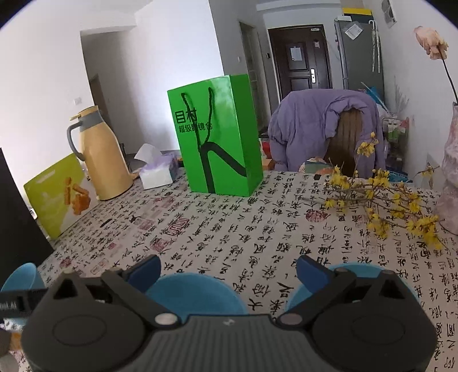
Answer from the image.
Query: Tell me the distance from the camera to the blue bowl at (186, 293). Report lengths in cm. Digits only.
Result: 23
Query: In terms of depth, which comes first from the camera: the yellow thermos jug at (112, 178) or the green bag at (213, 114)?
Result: green bag
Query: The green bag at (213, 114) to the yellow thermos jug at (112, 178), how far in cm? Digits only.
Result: 43
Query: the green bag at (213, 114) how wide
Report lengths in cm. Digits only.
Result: 20
